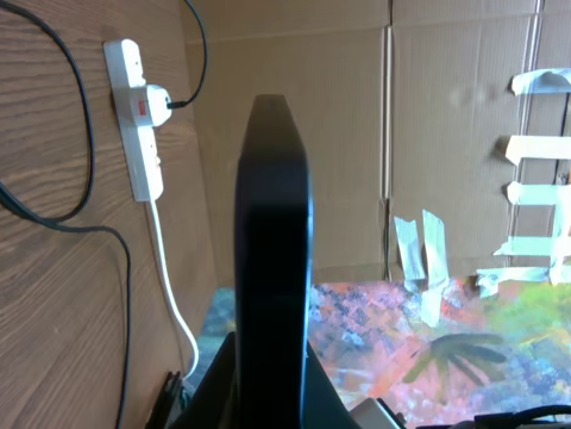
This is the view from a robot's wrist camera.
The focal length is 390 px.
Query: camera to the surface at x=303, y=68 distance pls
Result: Maybe 849 millimeters.
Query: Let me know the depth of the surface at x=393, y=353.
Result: The camera is 1078 millimeters from the surface at x=393, y=353.
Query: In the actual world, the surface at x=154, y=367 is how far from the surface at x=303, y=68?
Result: About 659 millimeters.
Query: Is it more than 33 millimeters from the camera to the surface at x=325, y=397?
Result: Yes
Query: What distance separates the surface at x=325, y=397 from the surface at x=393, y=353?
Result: Around 1114 millimeters.
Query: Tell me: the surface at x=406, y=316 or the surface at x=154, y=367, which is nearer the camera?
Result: Should be the surface at x=154, y=367.
